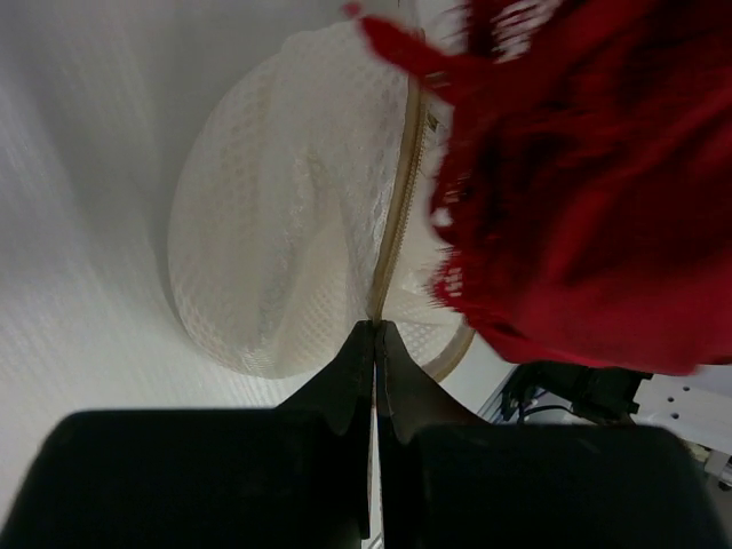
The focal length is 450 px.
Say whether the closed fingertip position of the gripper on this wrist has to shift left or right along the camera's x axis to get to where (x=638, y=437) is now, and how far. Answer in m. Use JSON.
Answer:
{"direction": "right", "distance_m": 0.019}

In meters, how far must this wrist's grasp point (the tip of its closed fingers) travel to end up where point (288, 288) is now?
0.069

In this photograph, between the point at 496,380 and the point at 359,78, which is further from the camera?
the point at 496,380

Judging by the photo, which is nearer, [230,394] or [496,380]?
[230,394]

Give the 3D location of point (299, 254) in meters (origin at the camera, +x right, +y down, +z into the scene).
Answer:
(-0.032, -0.009, 0.199)

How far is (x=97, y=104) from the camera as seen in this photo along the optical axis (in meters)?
0.134

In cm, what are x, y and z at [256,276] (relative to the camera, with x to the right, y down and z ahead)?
(-5.0, 0.0, 19.5)

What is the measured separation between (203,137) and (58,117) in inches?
1.77

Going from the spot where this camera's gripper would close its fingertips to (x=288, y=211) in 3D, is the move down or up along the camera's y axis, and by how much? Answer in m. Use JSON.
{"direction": "up", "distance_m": 0.046}

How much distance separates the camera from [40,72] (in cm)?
12.1

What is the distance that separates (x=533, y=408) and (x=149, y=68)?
69.5 cm

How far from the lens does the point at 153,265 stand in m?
0.165

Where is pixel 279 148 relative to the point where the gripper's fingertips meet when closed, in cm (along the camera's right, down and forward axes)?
(-3.8, -7.0, 3.1)

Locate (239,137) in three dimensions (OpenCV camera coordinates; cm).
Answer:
(-5.0, -5.2, 16.9)

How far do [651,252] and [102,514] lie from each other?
11.0 cm

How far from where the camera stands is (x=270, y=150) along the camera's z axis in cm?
17.8

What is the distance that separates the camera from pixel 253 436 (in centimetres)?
3.3

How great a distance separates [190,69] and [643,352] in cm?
16.4

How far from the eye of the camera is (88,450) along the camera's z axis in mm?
33

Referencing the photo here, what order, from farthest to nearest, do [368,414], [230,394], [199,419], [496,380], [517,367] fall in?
[517,367], [496,380], [230,394], [368,414], [199,419]

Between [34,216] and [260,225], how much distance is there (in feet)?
0.254

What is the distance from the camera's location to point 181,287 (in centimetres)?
17.6

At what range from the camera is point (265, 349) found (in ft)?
0.701

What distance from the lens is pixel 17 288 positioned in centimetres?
13.4

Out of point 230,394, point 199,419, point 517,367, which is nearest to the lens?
point 199,419

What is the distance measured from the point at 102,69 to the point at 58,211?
4.5 cm
